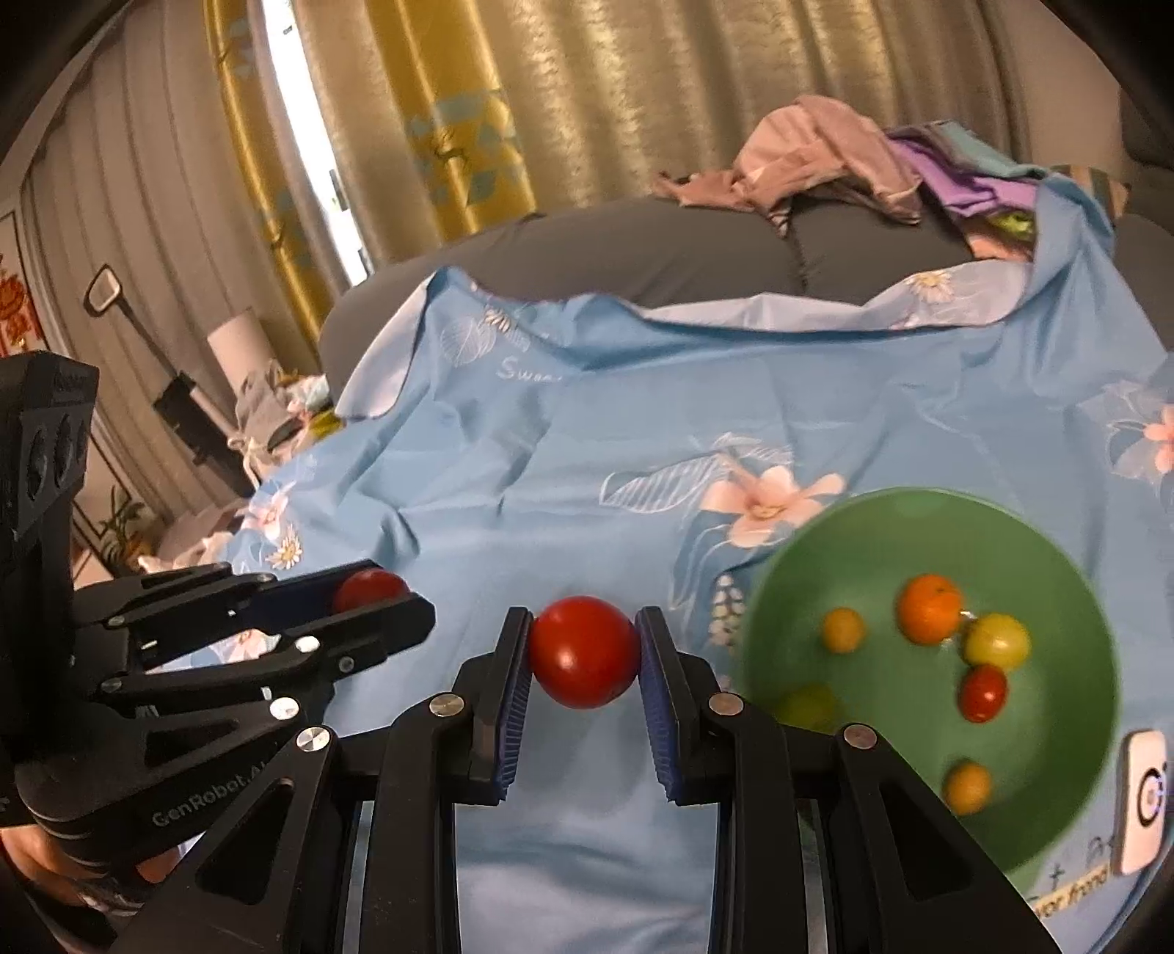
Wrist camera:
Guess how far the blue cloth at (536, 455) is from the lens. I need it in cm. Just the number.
42.8

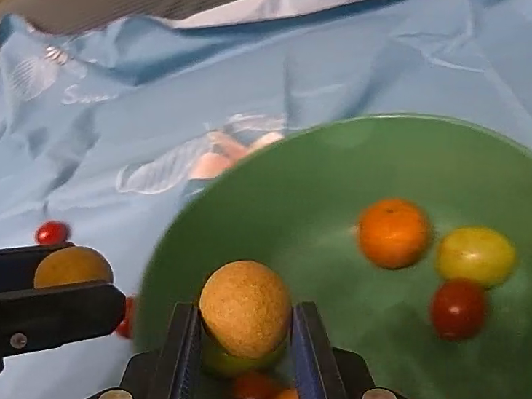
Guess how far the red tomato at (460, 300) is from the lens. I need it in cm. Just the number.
19.7

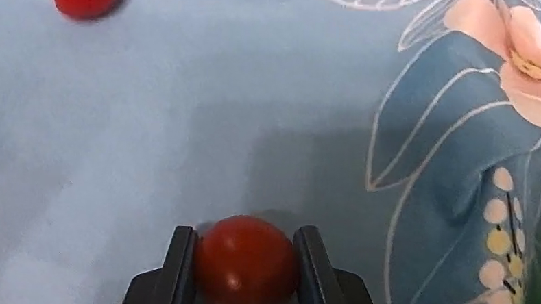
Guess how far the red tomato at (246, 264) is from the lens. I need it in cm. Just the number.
10.3

